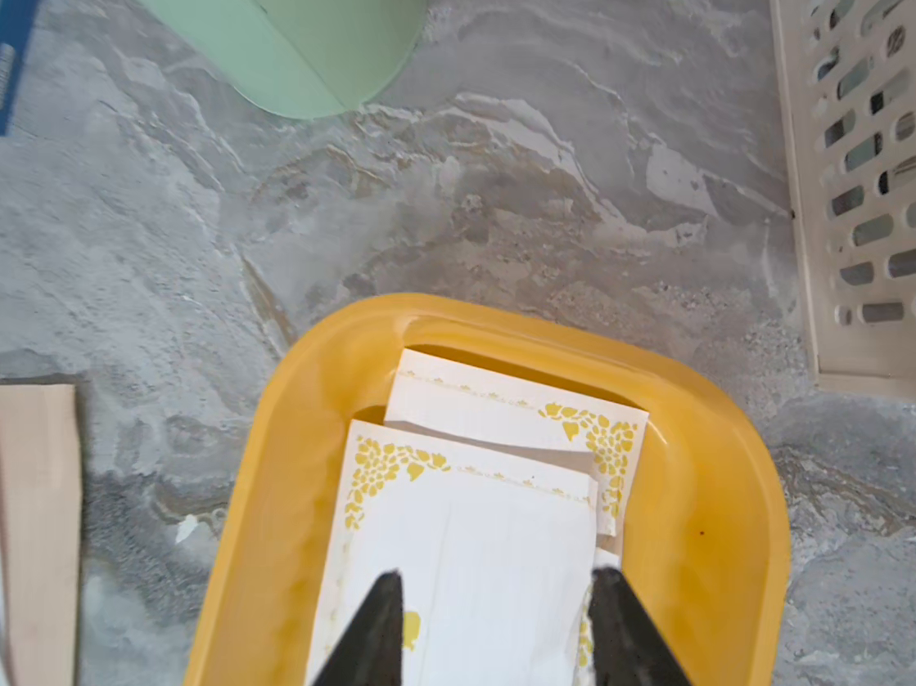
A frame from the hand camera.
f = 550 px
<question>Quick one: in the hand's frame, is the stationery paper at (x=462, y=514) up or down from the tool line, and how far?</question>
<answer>Down 8.3 cm.</answer>
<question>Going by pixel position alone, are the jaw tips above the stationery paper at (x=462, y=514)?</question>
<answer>No.</answer>
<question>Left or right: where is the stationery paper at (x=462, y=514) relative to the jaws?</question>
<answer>Left.</answer>
